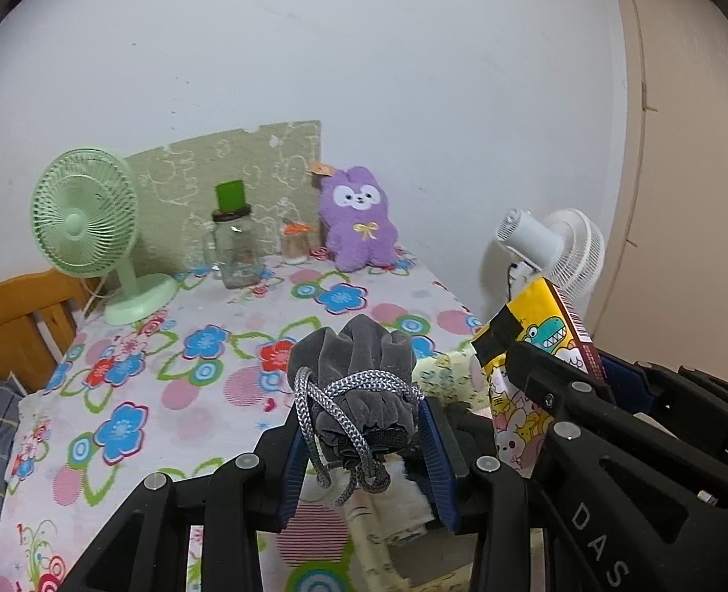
Question: I'd like the distance from the camera to the floral-cloth table at <157, 373>. Use a full sentence.
Answer: The floral-cloth table at <157, 373> has a depth from the camera of 352 mm.

Question: How much distance lies between the floral-cloth table at <157, 373> and the green lid at <230, 196>, point to point? Use a full sentence.
Answer: A string stretched from the floral-cloth table at <157, 373> to the green lid at <230, 196> would measure 306 mm.

Question: Can you tell how far the green lid at <230, 196> is from the camera? Use a full sentence.
Answer: As far as I can tell, the green lid at <230, 196> is 482 mm from the camera.

Question: please estimate depth for the purple plush bunny at <359, 224>
Use a full sentence.
Answer: The range from the camera to the purple plush bunny at <359, 224> is 574 mm.

Question: Report the depth value at the small orange-capped jar at <295, 242>. Use a full sentence.
Answer: From the lens, the small orange-capped jar at <295, 242> is about 603 mm away.

Question: Need depth of the surface at <422, 208> from the camera. Use a full sentence.
Answer: In this image, the depth of the surface at <422, 208> is roughly 738 mm.

Question: Depth estimate for the surface at <440, 531>, please. Use a full sentence.
Answer: The camera is separated from the surface at <440, 531> by 185 mm.

Question: I need the actual distance from the grey velvet drawstring pouch at <356, 373> to the small orange-capped jar at <295, 242>, not the on-screen one. Use a full sentence.
Answer: In the real scene, the grey velvet drawstring pouch at <356, 373> and the small orange-capped jar at <295, 242> are separated by 531 mm, point to point.

